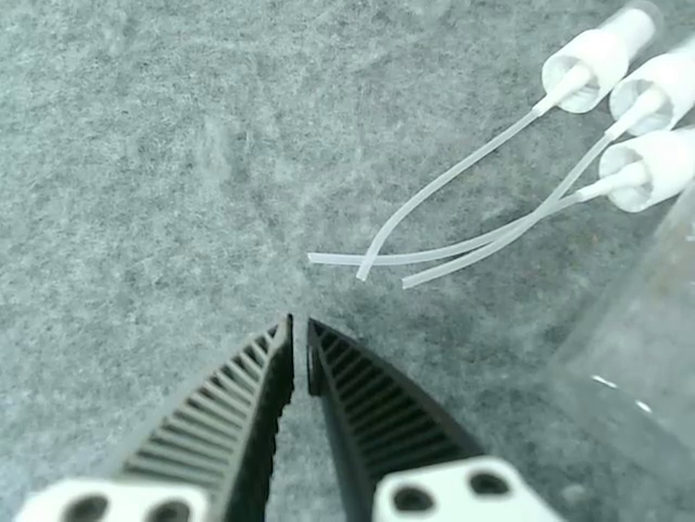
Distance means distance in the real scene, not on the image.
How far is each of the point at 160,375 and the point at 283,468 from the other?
0.164ft

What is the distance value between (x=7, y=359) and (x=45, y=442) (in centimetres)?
3.2

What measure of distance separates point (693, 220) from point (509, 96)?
7.3cm

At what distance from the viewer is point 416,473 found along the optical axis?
78 mm

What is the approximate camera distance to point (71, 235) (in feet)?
0.572

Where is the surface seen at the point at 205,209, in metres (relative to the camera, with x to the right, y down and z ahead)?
(-0.050, -0.020, 0.173)

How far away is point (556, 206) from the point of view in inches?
6.52

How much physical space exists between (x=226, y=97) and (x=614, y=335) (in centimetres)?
15.7

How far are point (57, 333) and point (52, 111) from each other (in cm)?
8.5

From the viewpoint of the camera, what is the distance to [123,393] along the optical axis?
159 mm

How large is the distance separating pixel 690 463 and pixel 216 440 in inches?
5.44

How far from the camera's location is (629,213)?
165mm

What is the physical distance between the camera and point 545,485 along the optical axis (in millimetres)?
145

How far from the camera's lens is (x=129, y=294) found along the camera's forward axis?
168mm

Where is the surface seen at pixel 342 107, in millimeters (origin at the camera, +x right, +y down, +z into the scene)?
(-2, -58, 180)

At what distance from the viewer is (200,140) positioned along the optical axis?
0.180m

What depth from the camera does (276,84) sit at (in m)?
0.184

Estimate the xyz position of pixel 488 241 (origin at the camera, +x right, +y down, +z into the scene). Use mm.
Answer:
(47, -8, 164)
